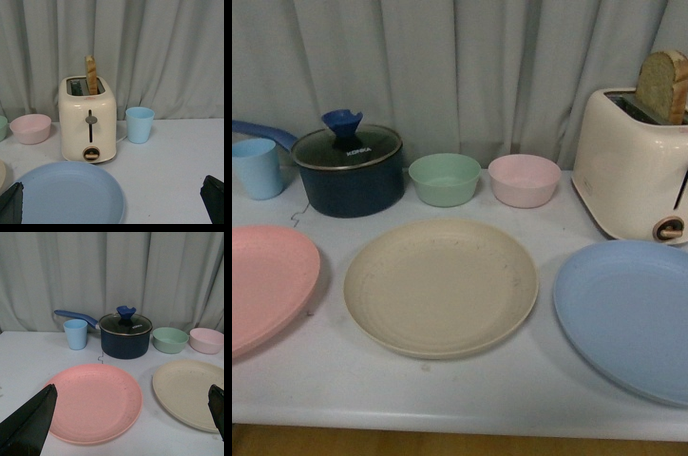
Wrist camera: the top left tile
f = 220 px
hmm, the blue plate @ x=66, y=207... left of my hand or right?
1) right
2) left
2)
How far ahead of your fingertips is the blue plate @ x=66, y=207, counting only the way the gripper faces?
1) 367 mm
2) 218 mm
2)
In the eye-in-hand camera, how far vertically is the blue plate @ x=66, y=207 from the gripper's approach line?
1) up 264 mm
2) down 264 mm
2)
